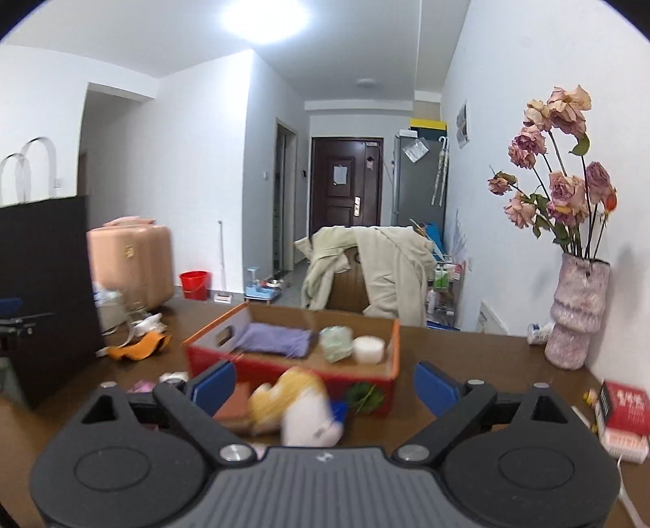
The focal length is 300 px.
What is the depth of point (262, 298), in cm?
298.2
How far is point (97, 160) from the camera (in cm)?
301.5
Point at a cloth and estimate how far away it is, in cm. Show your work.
Pixel: (260, 336)
Edges: (241, 335), (308, 344)
Size in the image = √((308 − 241)² + (344 − 335)²) = 68 px
Actual size ≈ 13.2 cm
Distance = focal length × actual size ÷ size in the image = 300 × 13.2 ÷ 68 = 58.2 cm
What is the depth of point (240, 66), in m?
2.35
